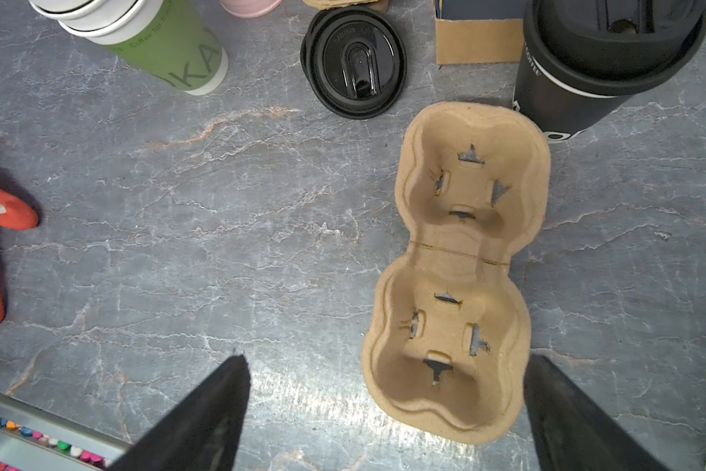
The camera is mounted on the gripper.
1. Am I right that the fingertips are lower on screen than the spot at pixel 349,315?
Yes.
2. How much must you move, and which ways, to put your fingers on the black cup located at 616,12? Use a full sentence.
In gripper coordinates, the offset from the fingertips to the black cup located at 616,12 is 0.120 metres right, 0.091 metres up and 0.128 metres forward.
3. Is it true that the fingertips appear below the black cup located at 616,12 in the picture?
Yes.
